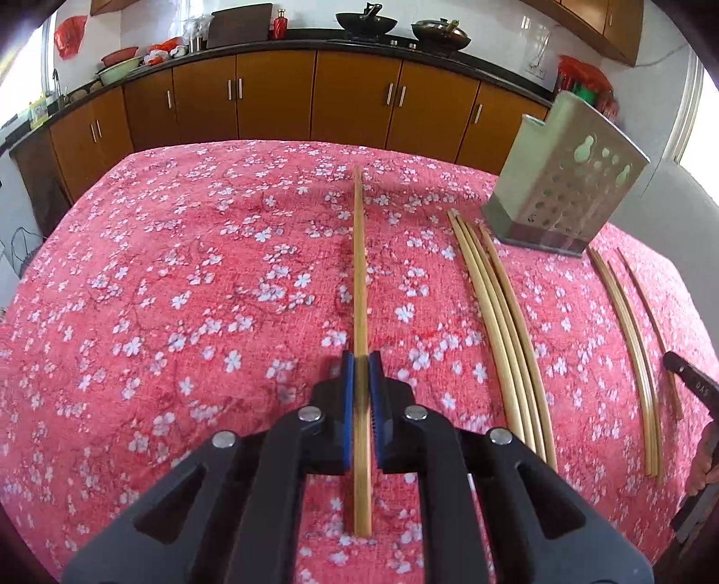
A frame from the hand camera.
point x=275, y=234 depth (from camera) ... 179 mm
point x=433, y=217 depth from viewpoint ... 218 mm
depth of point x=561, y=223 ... 196 mm
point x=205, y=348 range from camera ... 121 mm
